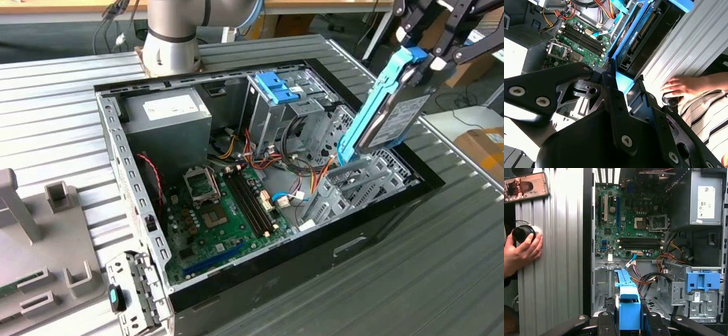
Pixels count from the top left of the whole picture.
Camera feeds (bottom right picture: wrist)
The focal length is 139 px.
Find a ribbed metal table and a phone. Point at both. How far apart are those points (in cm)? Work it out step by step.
Ribbed metal table: pixel (556, 273), depth ≈ 49.0 cm
Phone: pixel (525, 187), depth ≈ 46.1 cm
Difference across the image ≈ 30.6 cm
Depth difference = 49.0 - 46.1 = 2.9 cm
Total distance = sqrt(difference across the image^2 + depth difference^2) = sqrt(30.6^2 + 2.9^2) = 30.7 cm
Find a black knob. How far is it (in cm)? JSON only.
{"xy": [523, 233], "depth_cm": 43.3}
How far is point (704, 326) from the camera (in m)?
0.096
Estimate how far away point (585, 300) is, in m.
0.321
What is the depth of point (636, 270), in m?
0.471
